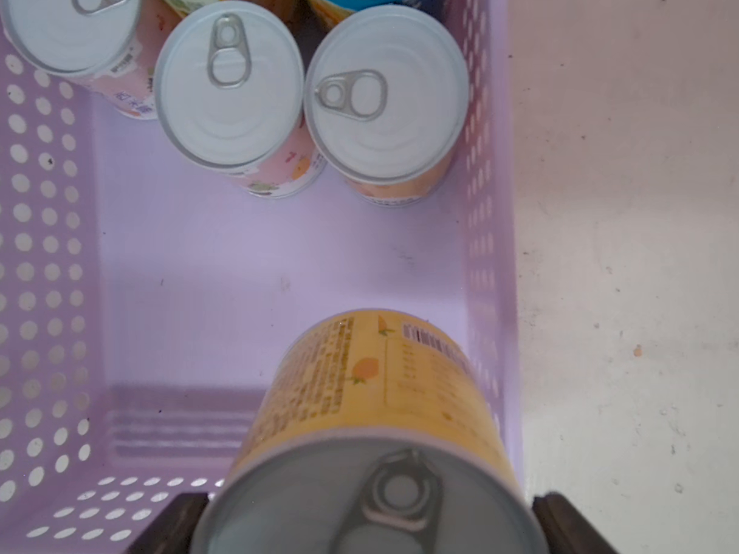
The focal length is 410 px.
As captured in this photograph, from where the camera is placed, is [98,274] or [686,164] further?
[98,274]

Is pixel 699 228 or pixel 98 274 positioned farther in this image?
pixel 98 274

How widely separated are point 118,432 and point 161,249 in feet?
0.383

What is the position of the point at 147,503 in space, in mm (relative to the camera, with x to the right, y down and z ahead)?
(-122, 117, 226)

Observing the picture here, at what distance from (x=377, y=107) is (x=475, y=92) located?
0.155 feet

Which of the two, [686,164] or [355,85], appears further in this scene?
[686,164]

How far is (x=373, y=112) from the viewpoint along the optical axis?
19.2 centimetres

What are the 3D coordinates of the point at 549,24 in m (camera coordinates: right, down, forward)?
(0.106, -0.139, 0.241)

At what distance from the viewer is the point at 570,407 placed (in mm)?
238

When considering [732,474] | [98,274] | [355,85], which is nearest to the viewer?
[355,85]

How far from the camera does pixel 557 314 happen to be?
0.239 m

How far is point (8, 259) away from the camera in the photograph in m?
0.218

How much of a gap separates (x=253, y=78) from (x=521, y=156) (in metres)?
0.154

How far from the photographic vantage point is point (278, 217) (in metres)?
0.259

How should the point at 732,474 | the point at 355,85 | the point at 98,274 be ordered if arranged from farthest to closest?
1. the point at 98,274
2. the point at 732,474
3. the point at 355,85

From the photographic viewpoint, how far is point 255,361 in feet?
0.855

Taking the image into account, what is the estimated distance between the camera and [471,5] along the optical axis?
191 mm

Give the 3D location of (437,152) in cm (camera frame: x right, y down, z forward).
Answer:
(3.1, -5.3, 18.7)

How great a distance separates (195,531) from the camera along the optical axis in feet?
0.251

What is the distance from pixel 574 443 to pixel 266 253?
216mm

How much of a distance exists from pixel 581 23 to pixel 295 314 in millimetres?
236

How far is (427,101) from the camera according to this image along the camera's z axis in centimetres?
18.8
